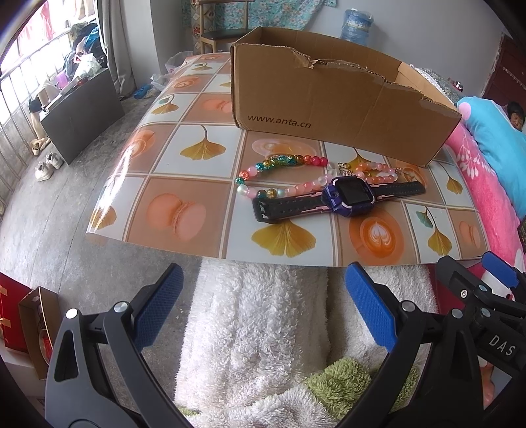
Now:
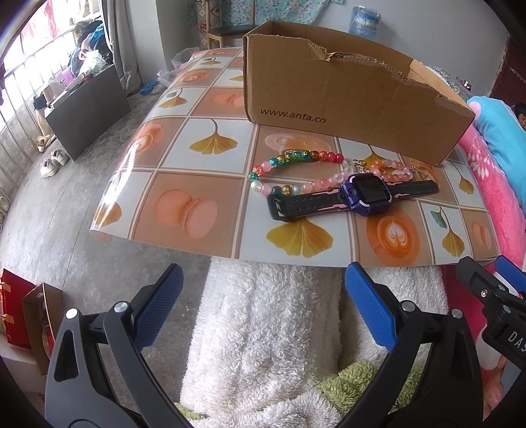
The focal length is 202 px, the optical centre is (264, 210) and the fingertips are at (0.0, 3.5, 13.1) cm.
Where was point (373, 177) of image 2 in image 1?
[357, 180]
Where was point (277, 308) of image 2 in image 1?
[263, 305]
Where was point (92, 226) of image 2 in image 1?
[88, 229]
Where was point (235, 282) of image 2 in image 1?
[223, 281]
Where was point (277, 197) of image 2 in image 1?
[262, 200]
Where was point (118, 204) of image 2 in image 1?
[113, 208]
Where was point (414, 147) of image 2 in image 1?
[401, 149]
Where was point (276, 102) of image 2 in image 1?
[263, 108]
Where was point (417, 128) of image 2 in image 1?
[402, 130]
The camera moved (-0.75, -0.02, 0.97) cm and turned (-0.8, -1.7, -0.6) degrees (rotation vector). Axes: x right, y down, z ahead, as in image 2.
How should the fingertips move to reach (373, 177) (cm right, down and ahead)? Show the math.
Same point in image 1: (357, 180)
Lens distortion: too large to triangulate
Estimated depth ≈ 17.9 cm
Right of the camera ≈ 10.9 cm
Down from the camera ≈ -3.2 cm
Offset = (right, down, depth) - fingertips = (10.9, -3.2, 17.9) - (0.0, 3.5, 13.1) = (10.9, -6.7, 4.8) cm
Between the fingers? no
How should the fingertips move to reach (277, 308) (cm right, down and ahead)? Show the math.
Same point in image 1: (263, 305)
Lens distortion: small
Without the rotation = (263, 305) rotated by (0.8, 1.7, 0.6) degrees = (268, 302)
Shift in x = 268 - 277 = -9 px, too small to triangulate
Estimated depth ≈ 14.6 cm
Right of the camera ≈ 1.0 cm
Down from the camera ≈ 7.7 cm
Offset = (right, down, depth) - fingertips = (1.0, 7.7, 14.6) - (0.0, 3.5, 13.1) = (1.0, 4.2, 1.5) cm
Between the fingers? no
